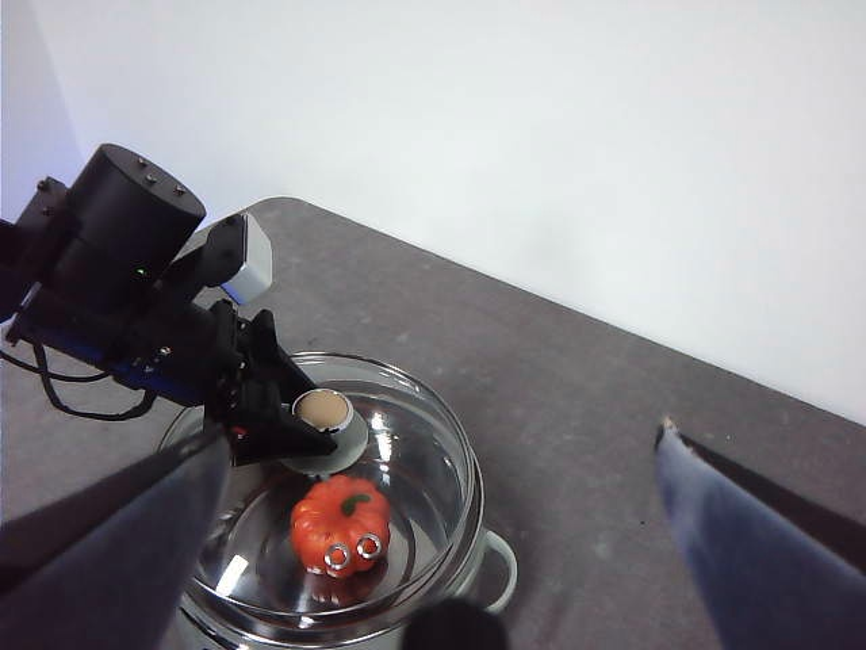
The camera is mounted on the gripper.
Input: The pot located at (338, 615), relative to the gripper: left side or right side?
Output: To reach the pot, the hand has to go left.
Input: Find how much the pot is above or below the end effector axis, per the wrist camera. Answer in cm.
Output: On the wrist cam picture, the pot is away from where the fingers aim, vertically, by 25.1 cm down.
Input: Tell me the along-axis distance from the gripper's tips to the pot. Answer in cm.
Output: The pot lies ahead of the gripper tips, along the gripper axis, by 18.9 cm.
Input: If the end effector wanted to touch the pumpkin located at (341, 534), how should it shift along each of its own axes? Answer in cm.
Output: Measured from the fingertips in the gripper frame, the pumpkin located at (341, 534) lies 8.0 cm left, 25.9 cm down and 27.7 cm forward.
